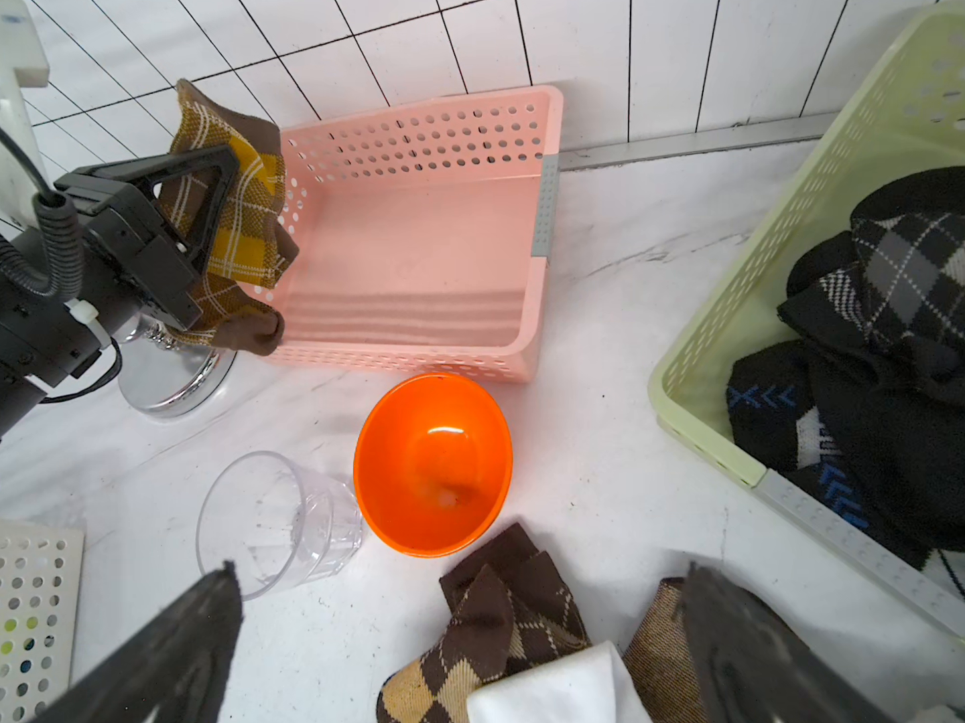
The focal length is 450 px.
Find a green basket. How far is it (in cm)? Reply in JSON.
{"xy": [738, 286], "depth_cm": 27.1}
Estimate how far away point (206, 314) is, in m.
0.276
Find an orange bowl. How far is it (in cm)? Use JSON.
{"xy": [431, 467], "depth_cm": 33.7}
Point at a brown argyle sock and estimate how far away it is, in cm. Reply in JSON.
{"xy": [501, 632], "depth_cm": 25.4}
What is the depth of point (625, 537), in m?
0.293
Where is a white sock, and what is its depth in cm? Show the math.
Location: (557, 703)
Edge pixels: (476, 691), (635, 691)
Size in the image = 635 − 476 = 159 px
True size ≈ 8.4 cm
Distance from the camera = focal length × true size / size in the image = 450 × 8.4 / 159 = 23.8 cm
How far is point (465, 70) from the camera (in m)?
0.385
